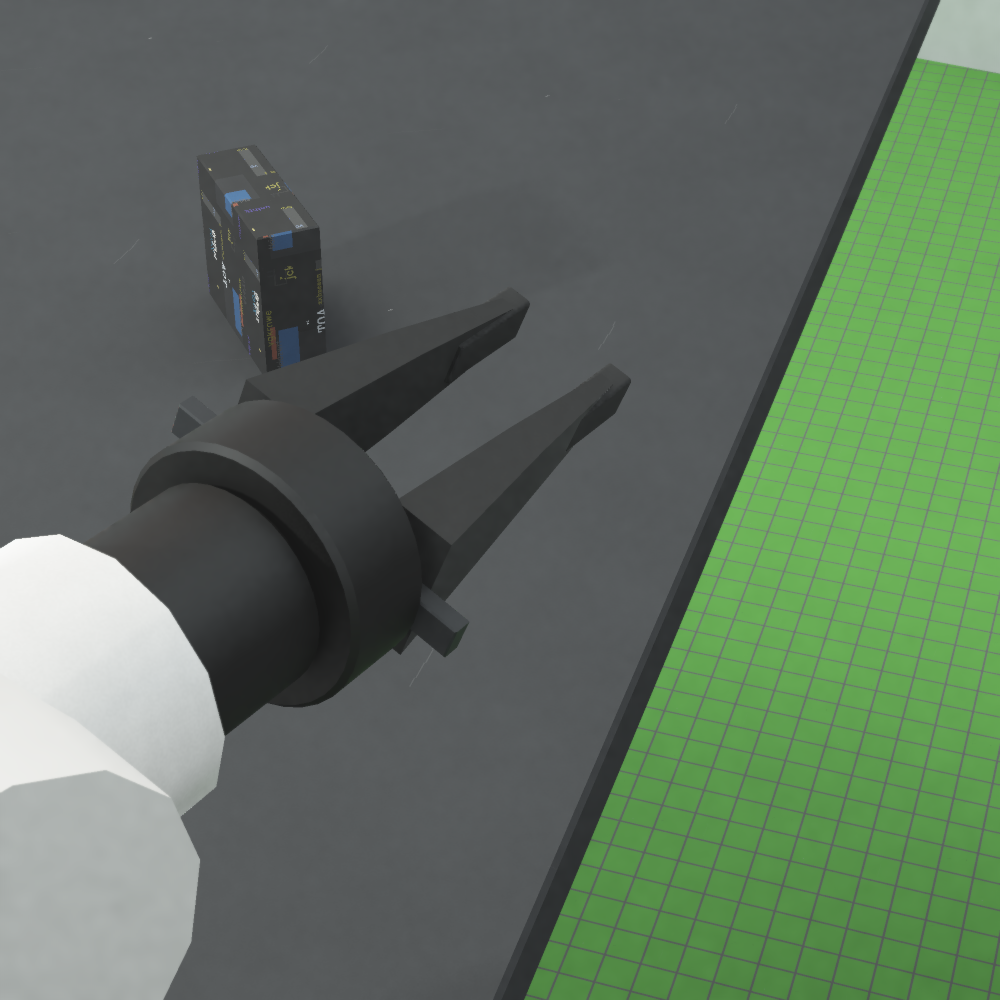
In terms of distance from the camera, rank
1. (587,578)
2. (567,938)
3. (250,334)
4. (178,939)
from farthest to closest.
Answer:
(567,938) > (250,334) > (587,578) > (178,939)

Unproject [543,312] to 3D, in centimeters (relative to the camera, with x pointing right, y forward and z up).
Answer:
(2.0, 97.3, 8.7)

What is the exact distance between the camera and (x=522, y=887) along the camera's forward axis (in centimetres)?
68.0

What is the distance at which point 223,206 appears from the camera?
91.9 centimetres

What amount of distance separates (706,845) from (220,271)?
1081 millimetres

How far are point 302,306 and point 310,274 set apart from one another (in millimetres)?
16

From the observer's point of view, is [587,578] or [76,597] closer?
[76,597]

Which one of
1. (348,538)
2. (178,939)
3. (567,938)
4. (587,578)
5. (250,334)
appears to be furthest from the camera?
(567,938)

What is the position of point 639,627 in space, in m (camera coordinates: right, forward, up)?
(0.053, 0.787, -0.048)

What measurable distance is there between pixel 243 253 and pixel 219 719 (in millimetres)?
487

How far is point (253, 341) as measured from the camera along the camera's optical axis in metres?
0.928

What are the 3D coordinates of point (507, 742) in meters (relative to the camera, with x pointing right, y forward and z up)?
(0.003, 0.735, -0.085)

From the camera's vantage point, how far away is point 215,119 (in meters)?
1.136

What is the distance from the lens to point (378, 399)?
54.9 cm

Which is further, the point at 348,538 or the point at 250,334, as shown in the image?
the point at 250,334

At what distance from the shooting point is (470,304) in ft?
3.210

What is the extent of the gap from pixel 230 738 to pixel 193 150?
462 mm

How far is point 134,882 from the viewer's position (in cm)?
40.4

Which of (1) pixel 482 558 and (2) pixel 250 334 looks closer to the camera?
(1) pixel 482 558

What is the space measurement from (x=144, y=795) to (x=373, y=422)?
0.183m

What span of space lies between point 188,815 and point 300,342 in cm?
27.6

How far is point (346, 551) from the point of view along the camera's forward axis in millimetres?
478

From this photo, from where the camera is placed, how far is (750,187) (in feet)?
3.522
